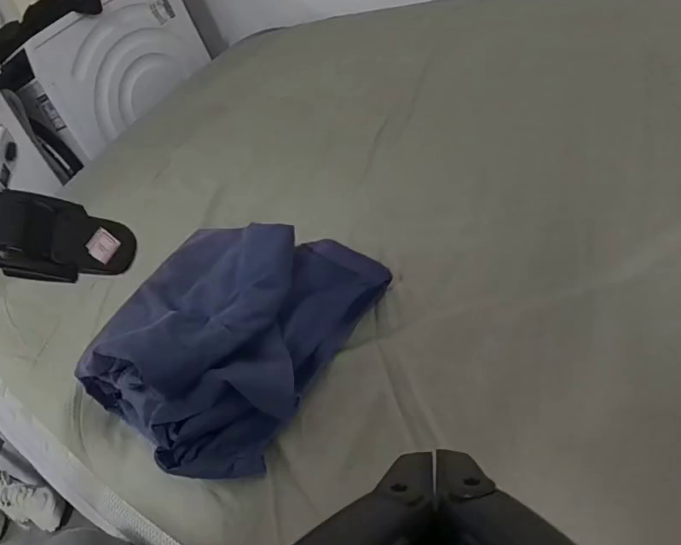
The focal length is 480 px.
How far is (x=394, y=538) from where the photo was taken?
0.08m

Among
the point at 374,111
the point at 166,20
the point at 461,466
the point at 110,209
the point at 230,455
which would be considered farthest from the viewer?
the point at 166,20

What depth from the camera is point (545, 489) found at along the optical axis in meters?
0.23

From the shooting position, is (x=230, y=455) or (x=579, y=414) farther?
(x=230, y=455)

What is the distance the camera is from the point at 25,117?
1.06 metres

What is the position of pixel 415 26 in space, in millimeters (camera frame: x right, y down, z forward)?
(133, -482, 863)

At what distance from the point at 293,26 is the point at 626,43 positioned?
0.96 metres

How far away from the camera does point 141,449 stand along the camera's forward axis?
0.38 meters

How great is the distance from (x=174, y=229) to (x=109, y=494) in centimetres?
33.9

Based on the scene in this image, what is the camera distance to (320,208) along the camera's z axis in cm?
50.8

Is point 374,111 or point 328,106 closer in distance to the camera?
point 374,111

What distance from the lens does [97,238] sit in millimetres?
319

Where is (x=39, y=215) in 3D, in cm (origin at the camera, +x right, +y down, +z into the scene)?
(-20.2, -3.5, 28.7)

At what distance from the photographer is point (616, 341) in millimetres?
272

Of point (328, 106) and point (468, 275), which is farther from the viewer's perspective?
point (328, 106)

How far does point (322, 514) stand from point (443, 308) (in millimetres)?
169

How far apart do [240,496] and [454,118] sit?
450 mm

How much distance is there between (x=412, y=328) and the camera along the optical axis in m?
0.35

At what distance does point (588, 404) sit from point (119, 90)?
1.37 metres

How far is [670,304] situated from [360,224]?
11.22 inches

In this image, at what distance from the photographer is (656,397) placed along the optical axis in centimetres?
23.6

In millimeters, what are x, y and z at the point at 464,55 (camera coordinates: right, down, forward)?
(179, -332, 670)

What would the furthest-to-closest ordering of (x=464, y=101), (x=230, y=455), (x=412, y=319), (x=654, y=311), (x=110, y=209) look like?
1. (x=110, y=209)
2. (x=464, y=101)
3. (x=412, y=319)
4. (x=230, y=455)
5. (x=654, y=311)
